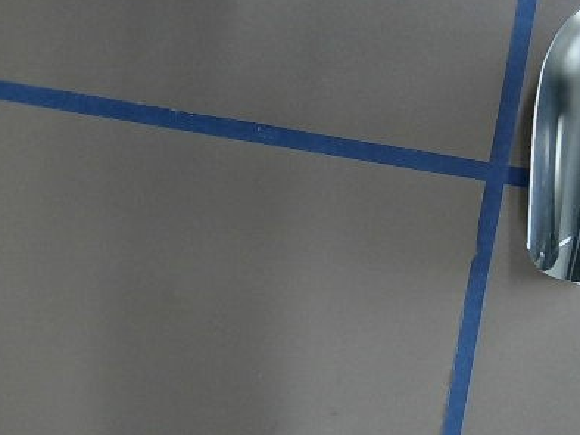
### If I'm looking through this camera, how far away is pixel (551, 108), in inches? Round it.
About 13 in.

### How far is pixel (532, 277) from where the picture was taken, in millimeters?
Looks like 346 mm.

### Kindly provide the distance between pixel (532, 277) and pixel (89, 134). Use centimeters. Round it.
It comes to 24 cm.

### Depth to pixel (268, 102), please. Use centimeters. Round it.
Somewhere near 36 cm.

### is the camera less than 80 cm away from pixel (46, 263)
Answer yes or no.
Yes.

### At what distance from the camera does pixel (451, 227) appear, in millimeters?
Approximately 349 mm.

